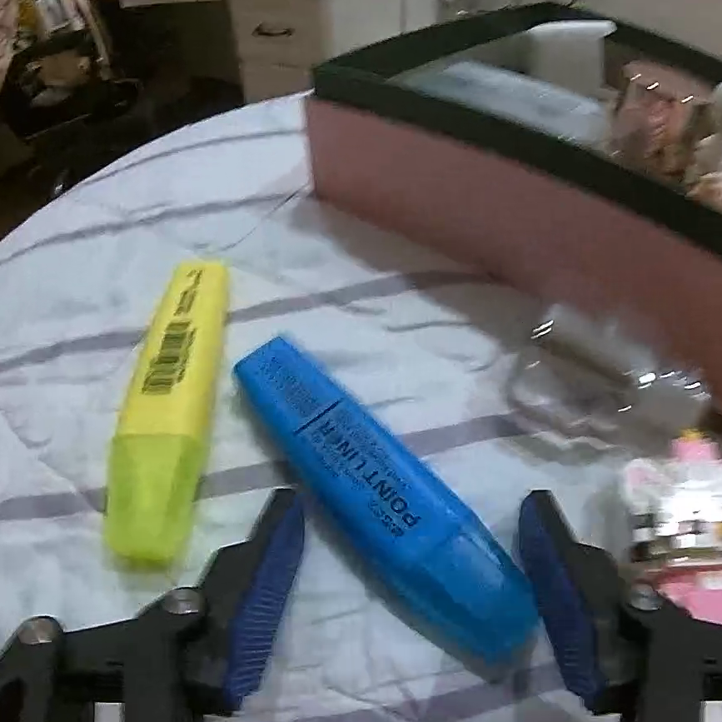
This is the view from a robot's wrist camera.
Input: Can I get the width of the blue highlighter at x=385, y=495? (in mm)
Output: It measures about 25 millimeters.
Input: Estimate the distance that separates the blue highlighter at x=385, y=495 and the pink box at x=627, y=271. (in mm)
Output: Estimated: 94 millimeters.
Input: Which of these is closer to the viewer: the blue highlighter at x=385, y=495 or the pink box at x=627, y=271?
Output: The closer one is the blue highlighter.
